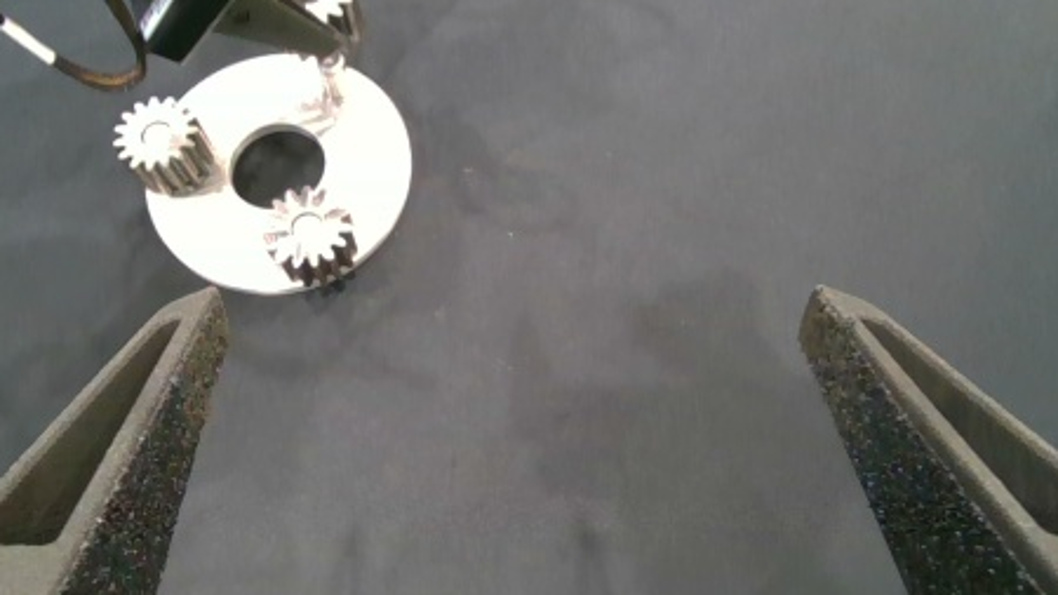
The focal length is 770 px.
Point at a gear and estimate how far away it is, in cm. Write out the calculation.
Position in the image: (163, 144)
Edge pixels: (138, 173), (196, 119)
Size in the image = √((196 − 138)² + (173 − 119)²) = 79 px
Actual size ≈ 3.9 cm
Depth = focal length × actual size / size in the image = 770 × 3.9 / 79 = 38.0 cm
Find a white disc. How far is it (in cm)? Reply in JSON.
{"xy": [252, 99], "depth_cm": 41.4}
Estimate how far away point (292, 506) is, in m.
0.351
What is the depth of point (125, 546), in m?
0.085
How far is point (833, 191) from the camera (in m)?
0.391
